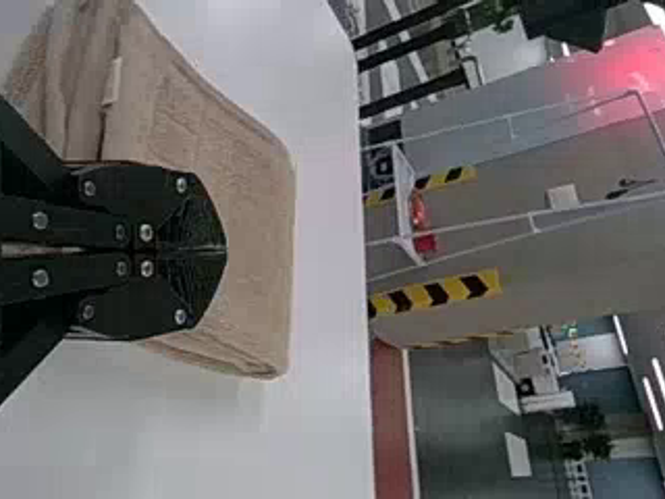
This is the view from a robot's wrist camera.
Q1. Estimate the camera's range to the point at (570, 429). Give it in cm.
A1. About 1245.2 cm.

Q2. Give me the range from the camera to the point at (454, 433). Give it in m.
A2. 3.705 m, roughly.

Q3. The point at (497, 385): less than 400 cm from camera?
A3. no

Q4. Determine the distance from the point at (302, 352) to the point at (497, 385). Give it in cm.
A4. I'd say 642.6 cm.

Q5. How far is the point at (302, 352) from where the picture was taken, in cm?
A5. About 40.4 cm.

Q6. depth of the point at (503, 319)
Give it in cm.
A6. The camera is 239.6 cm from the point at (503, 319).

